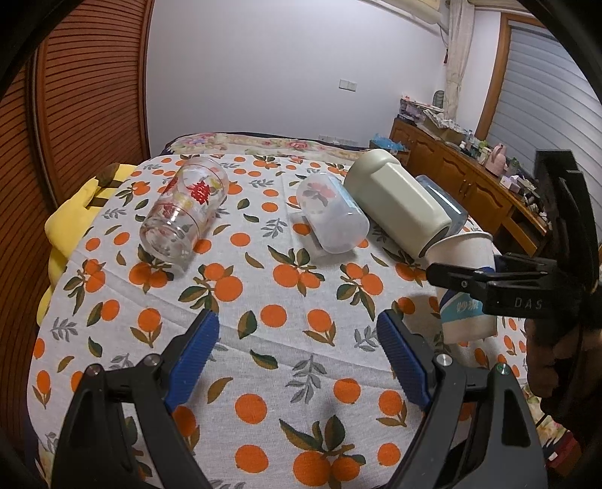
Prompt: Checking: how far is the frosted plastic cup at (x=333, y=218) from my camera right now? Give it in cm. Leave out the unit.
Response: 21.2

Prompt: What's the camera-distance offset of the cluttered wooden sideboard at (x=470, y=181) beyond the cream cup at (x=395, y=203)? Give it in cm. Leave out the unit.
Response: 95.9

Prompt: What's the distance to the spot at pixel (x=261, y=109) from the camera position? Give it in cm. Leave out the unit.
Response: 175.9

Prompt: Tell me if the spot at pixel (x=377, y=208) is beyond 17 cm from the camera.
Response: yes

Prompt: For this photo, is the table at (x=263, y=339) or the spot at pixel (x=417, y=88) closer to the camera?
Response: table at (x=263, y=339)

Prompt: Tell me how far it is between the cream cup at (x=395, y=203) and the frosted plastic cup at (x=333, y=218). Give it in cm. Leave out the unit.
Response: 8.5

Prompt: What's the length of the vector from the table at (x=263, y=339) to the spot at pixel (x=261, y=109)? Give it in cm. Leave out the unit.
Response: 209.4

